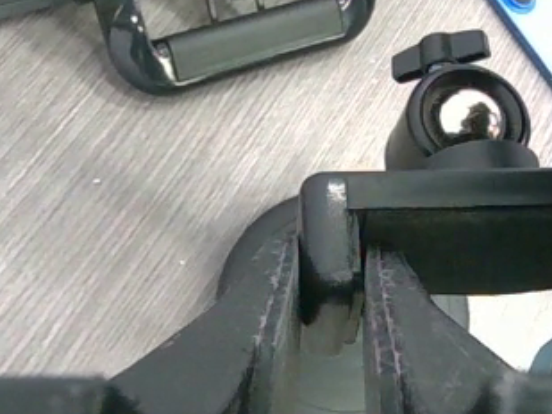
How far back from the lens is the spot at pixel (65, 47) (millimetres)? 371 mm
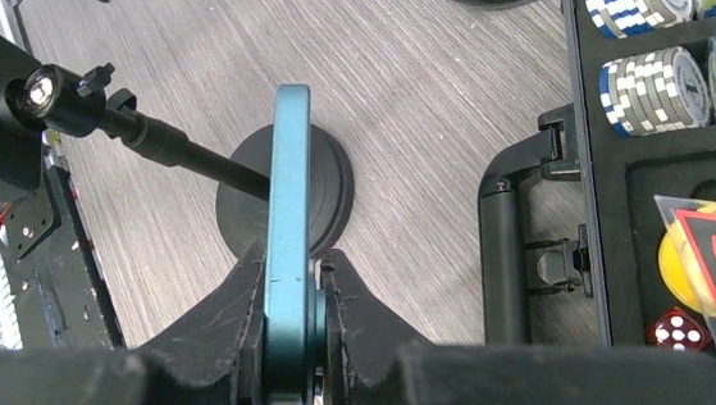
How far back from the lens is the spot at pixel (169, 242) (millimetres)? 453 mm
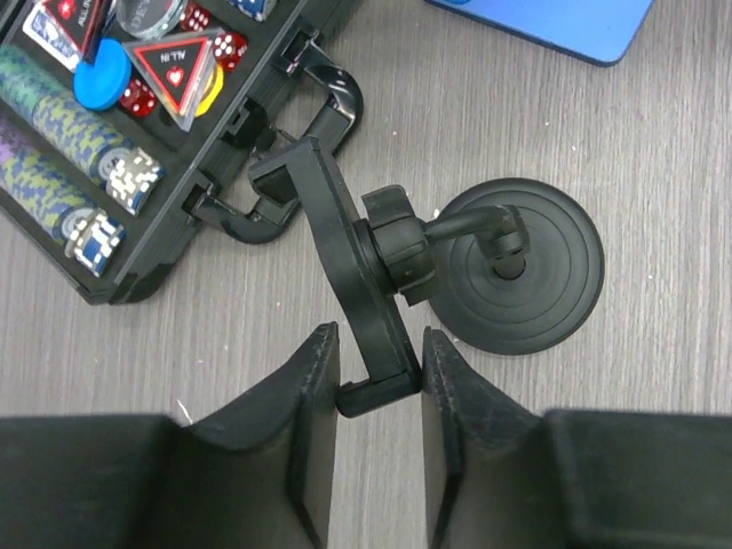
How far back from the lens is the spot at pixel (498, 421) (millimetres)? 77 mm
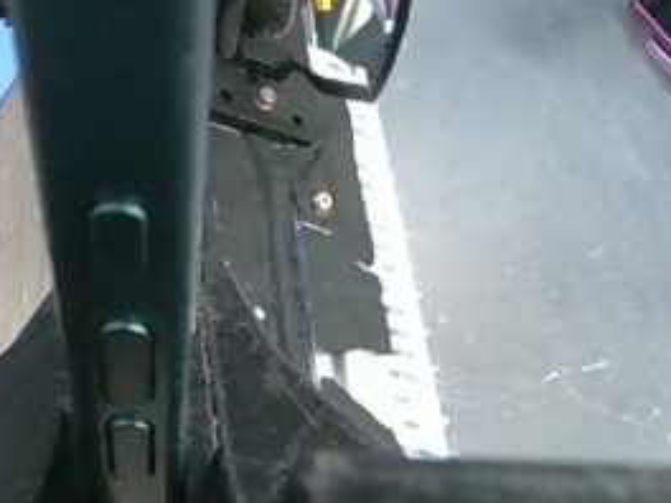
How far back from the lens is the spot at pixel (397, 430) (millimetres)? 471 mm
